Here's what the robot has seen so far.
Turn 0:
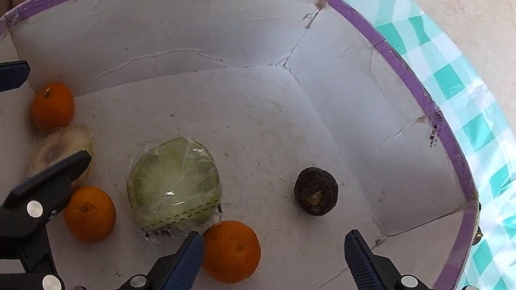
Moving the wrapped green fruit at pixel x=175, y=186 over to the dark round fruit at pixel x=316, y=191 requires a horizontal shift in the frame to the right.
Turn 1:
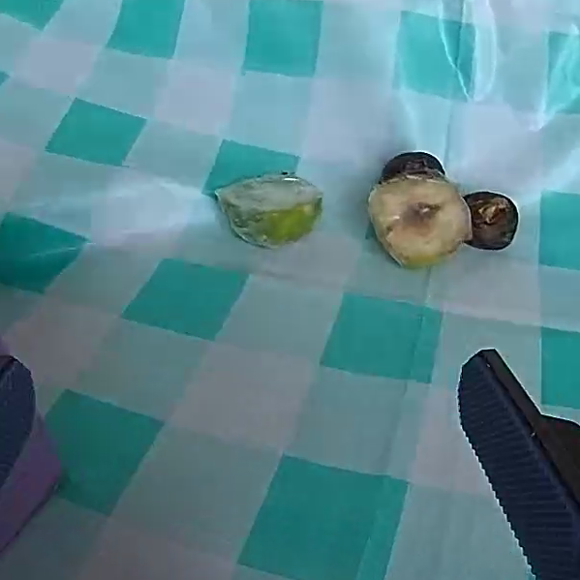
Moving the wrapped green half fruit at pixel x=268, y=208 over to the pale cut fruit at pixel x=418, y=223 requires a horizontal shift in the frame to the right.
